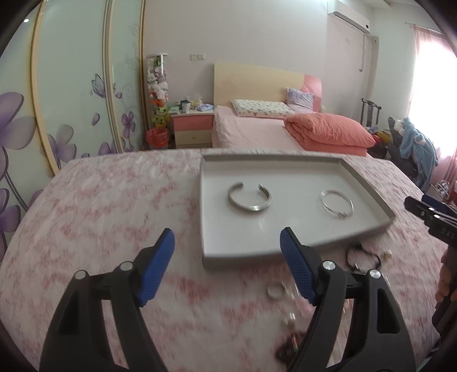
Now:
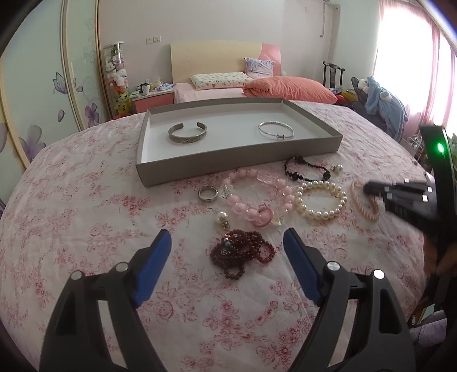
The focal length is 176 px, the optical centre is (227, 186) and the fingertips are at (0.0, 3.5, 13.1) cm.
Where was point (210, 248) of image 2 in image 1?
[274, 347]
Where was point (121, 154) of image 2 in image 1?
[170, 210]
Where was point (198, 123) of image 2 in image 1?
[259, 186]
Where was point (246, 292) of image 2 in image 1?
out of view
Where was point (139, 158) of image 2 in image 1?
[201, 239]
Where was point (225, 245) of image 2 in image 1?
[291, 347]
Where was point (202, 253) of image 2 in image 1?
[267, 351]
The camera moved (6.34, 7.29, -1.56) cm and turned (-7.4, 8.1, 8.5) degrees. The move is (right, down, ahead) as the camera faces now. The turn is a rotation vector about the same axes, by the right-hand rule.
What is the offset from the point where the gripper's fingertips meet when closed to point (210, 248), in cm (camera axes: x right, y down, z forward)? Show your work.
In image 1: (274, 347)
Lens distortion: too large to triangulate
Depth: about 14.8 cm
Right of the camera: about -1.6 cm
Down from the camera: about 5.4 cm
Offset = (right, down, depth) - fingertips = (-1.6, 5.4, 14.8) - (0.0, 3.5, 13.1) = (-1.6, 1.9, 1.7) cm
Between the fingers? no
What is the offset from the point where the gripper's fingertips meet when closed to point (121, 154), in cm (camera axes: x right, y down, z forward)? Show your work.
In image 1: (170, 210)
Lens distortion: too large to triangulate
Depth: about 25.3 cm
Right of the camera: about -17.9 cm
Down from the camera: about -5.5 cm
Offset = (right, down, depth) - fingertips = (-17.9, -5.5, 25.3) - (0.0, 3.5, 13.1) = (-17.9, -9.0, 12.2) cm
Between the fingers? no
